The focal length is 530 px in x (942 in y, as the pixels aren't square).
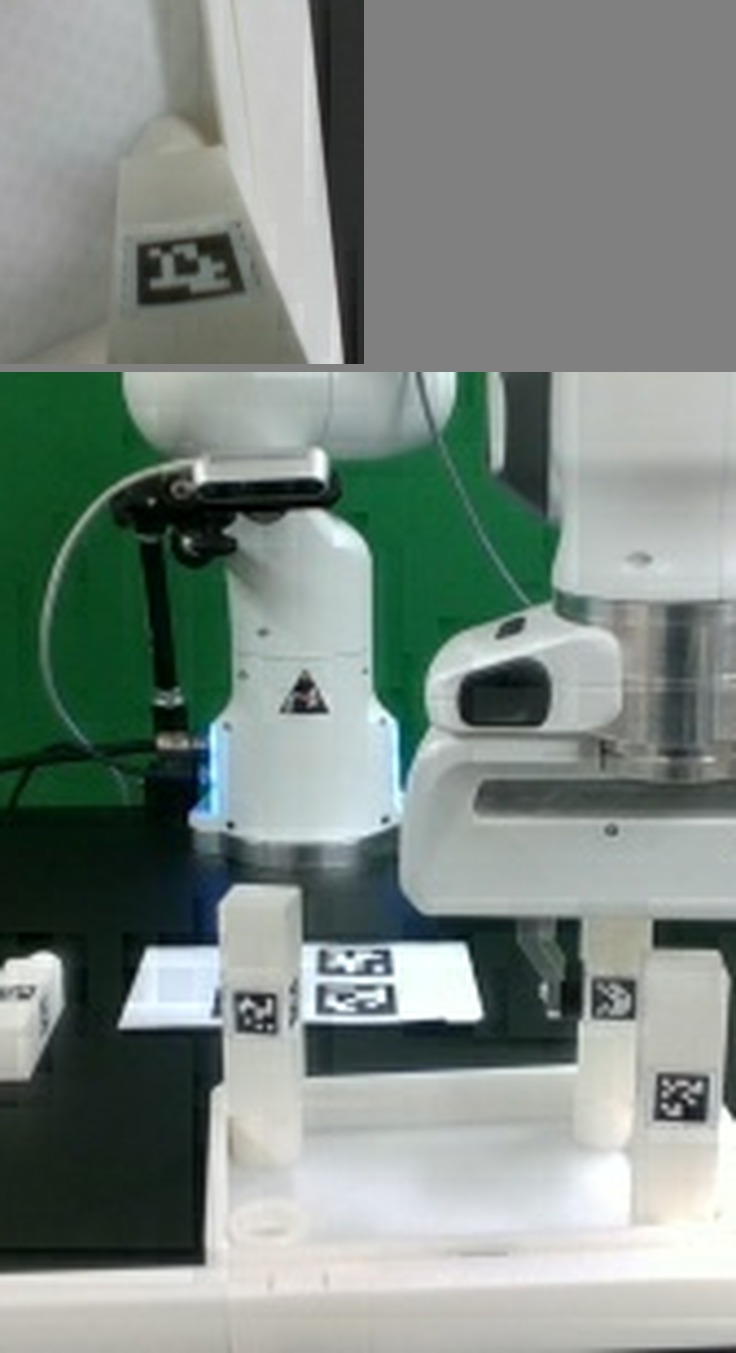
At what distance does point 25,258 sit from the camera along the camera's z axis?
0.610ft

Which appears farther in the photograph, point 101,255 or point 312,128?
point 101,255

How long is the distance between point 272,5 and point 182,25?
0.04 metres

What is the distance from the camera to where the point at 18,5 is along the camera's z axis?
173mm

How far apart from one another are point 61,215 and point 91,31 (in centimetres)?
3.8

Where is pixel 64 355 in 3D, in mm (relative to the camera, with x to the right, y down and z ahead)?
(-42, 35, 187)

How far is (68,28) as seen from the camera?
175mm

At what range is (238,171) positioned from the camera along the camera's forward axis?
160 mm

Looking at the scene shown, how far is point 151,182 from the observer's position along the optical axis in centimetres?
13.8

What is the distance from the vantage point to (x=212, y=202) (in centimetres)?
12.7

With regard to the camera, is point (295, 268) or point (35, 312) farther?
point (35, 312)

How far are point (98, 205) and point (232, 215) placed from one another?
7.2 cm

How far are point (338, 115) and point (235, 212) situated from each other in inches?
3.08

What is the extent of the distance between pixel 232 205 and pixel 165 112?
6.0cm

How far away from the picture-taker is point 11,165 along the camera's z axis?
181mm

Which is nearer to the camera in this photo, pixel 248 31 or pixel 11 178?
pixel 248 31

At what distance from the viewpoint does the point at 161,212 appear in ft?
0.43

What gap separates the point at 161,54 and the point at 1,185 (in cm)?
6.2

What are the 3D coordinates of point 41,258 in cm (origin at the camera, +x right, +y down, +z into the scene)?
(-5.0, 1.6, 18.6)

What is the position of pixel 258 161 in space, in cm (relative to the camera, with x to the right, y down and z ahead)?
(2.3, -0.3, 16.1)

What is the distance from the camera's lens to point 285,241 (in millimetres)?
166
